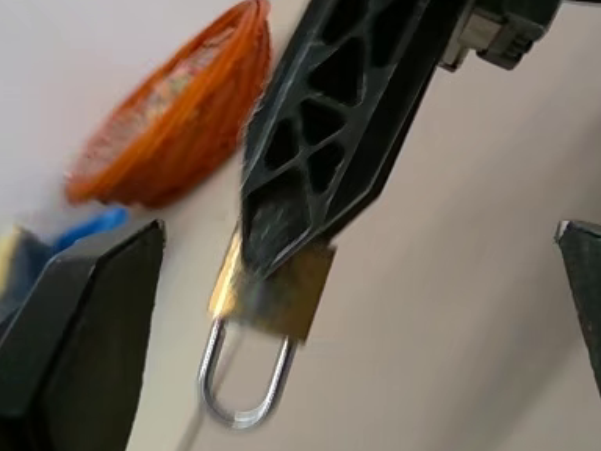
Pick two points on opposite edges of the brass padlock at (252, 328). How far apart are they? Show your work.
True span ≈ 2.0 cm
Endpoints: (212, 315), (299, 344)
Span in the image = √((299 − 212)² + (344 − 315)²) = 92 px
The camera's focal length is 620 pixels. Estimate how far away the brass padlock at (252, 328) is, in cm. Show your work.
Distance from the camera = focal length × true span ÷ span in the image = 620 × 2.0 ÷ 92 = 13.5 cm
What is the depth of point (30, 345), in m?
0.066
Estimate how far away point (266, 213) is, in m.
0.119
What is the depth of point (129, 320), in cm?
8.5
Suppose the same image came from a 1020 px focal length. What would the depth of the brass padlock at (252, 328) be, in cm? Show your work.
Distance from the camera = focal length × true span ÷ span in the image = 1020 × 2.0 ÷ 92 = 22.2 cm
